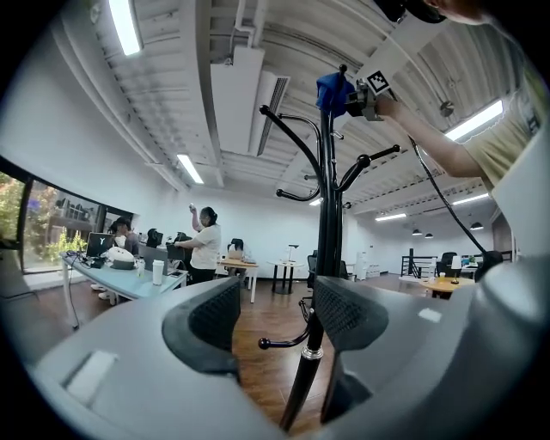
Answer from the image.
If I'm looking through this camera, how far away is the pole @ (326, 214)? 0.3 m
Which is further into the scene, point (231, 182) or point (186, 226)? point (231, 182)
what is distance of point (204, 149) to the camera 2.4 m
